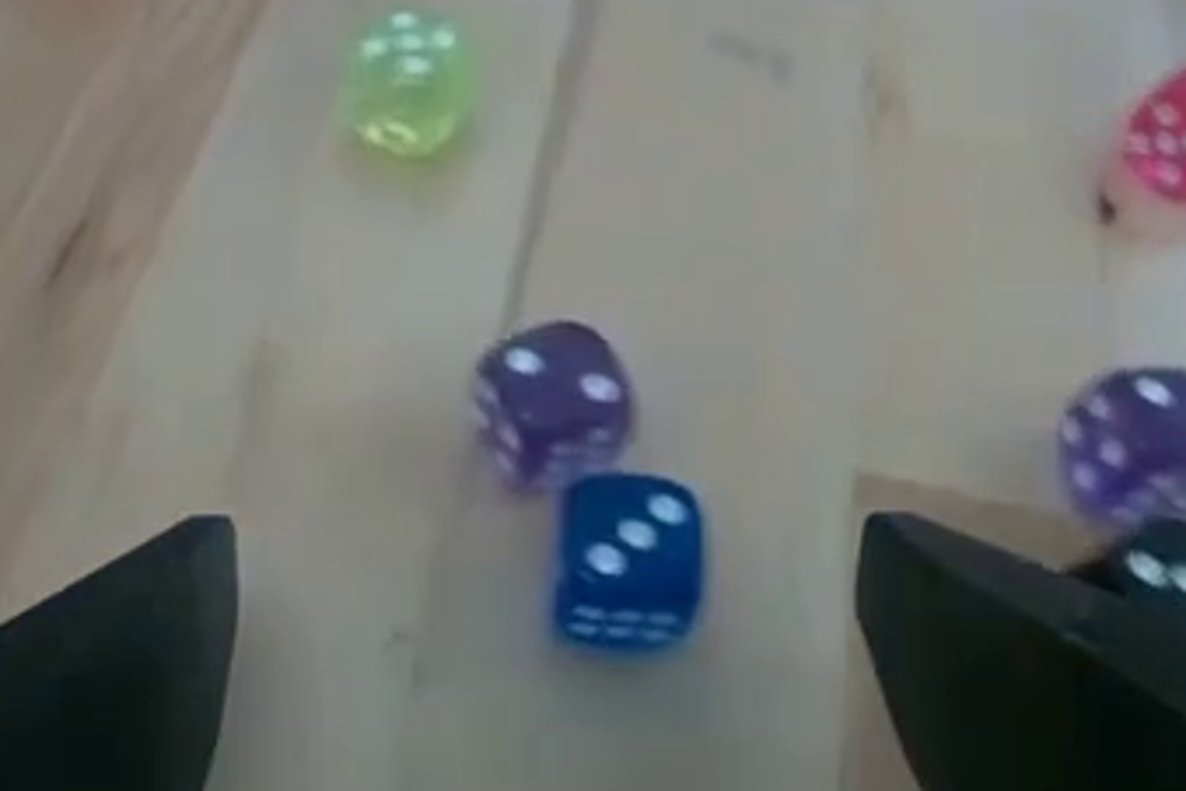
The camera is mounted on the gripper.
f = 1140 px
object width the blue die (centimetres)	1.4
the blue die depth (centimetres)	10.7
